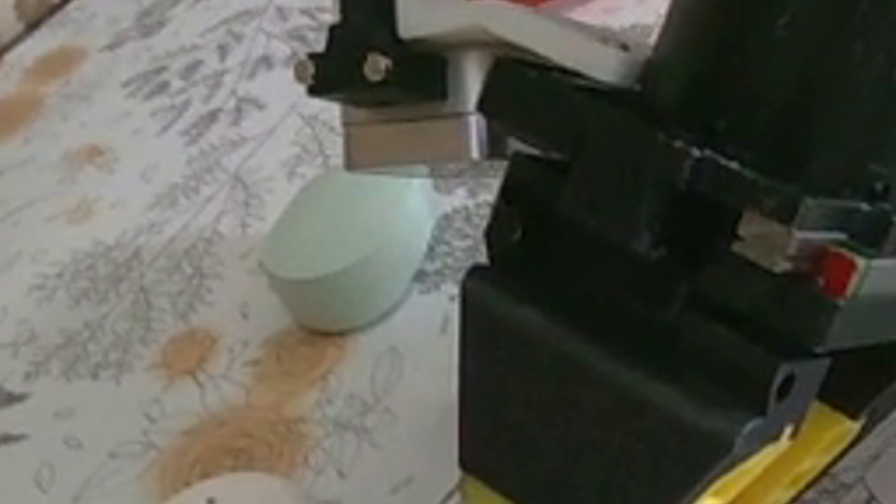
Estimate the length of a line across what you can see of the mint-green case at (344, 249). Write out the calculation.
True size ≈ 4.5 cm
Edges: (270, 231), (419, 268)
Apparent size = √((419 - 270)² + (268 - 231)²) = 154 px
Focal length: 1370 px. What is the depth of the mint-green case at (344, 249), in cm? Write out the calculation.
Depth = focal length × true size / apparent size = 1370 × 4.5 / 154 = 40.0 cm
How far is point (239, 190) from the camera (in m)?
0.469
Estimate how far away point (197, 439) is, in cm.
37.9
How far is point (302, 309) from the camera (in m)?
0.392
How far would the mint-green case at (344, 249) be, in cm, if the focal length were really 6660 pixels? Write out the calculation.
Depth = focal length × true size / apparent size = 6660 × 4.5 / 154 = 194.6 cm
